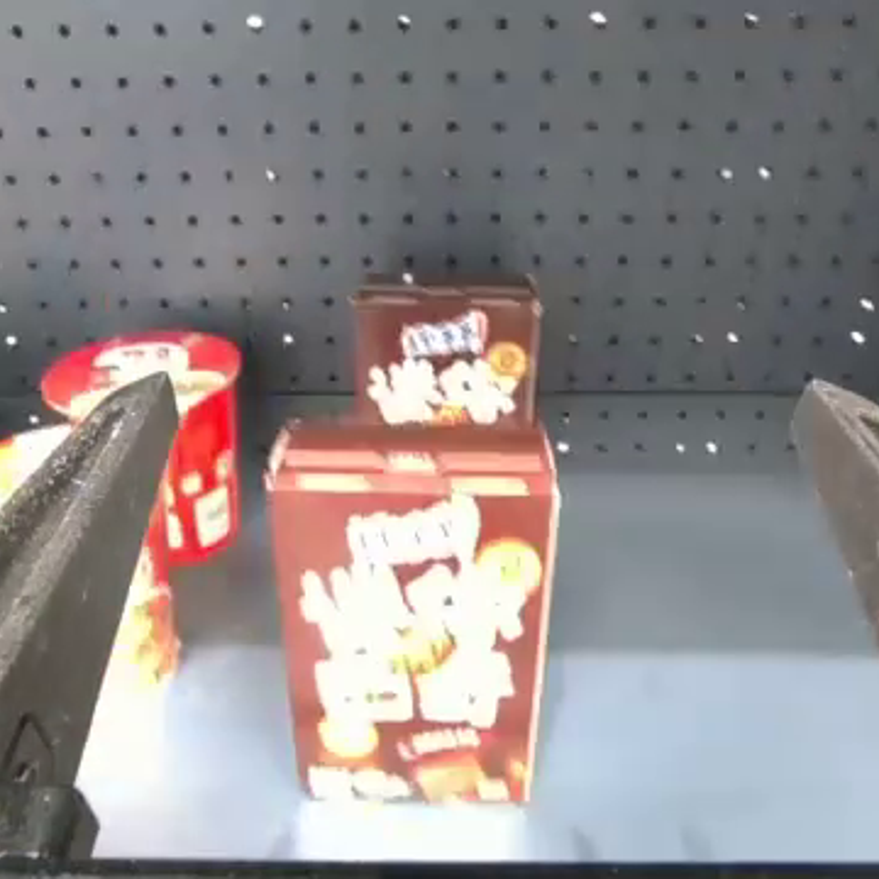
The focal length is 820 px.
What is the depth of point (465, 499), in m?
0.245
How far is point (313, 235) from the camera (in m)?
0.452
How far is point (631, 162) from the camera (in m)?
0.435
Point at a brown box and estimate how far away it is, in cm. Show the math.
Location: (413, 509)
Edge pixels: (281, 609), (547, 615)
Size in pixels = sqrt((547 - 281)^2 + (615 - 609)^2) = 266 px
True size: about 8.8 cm
Distance = focal length * true size / size in pixels = 820 * 8.8 / 266 = 27.1 cm
